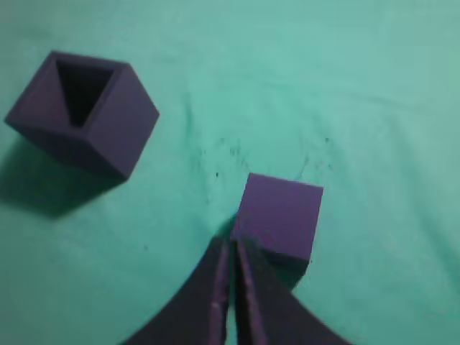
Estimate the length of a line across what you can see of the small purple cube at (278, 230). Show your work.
True span ~ 5.2 cm
Edges: (236, 221), (312, 238)
Apparent span = sqrt((312 - 236)**2 + (238 - 221)**2) = 78 px
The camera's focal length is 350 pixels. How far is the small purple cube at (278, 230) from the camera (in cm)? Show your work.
Depth = focal length * true span / apparent span = 350 * 5.2 / 78 = 23.3 cm
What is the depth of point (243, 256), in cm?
9.9
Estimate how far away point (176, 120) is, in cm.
35.9
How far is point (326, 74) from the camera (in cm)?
36.1
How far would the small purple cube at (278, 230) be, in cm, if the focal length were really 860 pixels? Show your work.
Depth = focal length * true span / apparent span = 860 * 5.2 / 78 = 57.3 cm
